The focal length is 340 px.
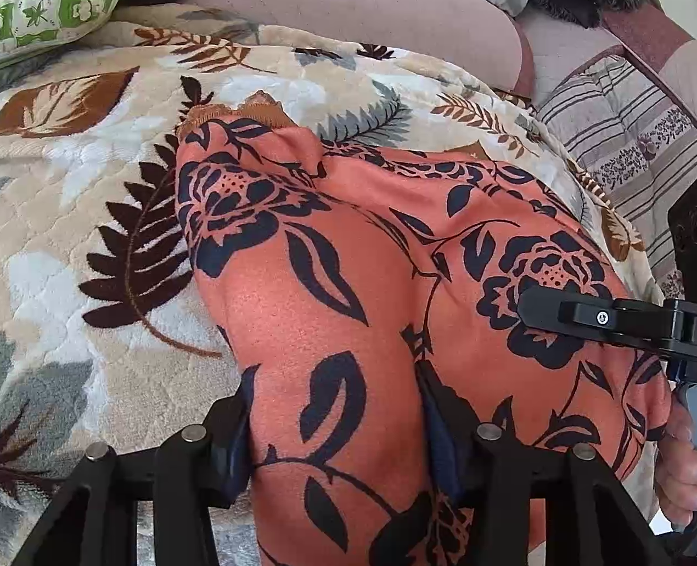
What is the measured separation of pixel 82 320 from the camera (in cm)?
12.3

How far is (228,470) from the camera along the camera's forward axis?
65 mm

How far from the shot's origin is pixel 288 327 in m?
0.09

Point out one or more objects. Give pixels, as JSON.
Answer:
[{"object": "striped cushion", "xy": [630, 124]}, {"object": "leaf-patterned blanket", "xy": [37, 261]}]

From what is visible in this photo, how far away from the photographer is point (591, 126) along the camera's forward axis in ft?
1.64

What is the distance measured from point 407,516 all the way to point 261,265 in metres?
0.09

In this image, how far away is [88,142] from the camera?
163 mm

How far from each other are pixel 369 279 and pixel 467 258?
8.0 centimetres

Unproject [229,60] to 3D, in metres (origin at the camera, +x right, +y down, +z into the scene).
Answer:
(-0.124, -0.236, 0.283)

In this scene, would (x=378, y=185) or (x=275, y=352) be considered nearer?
(x=275, y=352)

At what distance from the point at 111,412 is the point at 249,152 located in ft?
0.46

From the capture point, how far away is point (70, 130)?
165 mm

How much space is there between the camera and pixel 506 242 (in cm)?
16.1

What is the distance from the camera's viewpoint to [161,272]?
0.15m

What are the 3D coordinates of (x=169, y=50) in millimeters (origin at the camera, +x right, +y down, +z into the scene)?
(-186, -246, 253)

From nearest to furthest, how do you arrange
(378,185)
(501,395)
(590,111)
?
(501,395), (378,185), (590,111)

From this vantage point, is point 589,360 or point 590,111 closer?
point 589,360

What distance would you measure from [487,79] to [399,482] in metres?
0.66
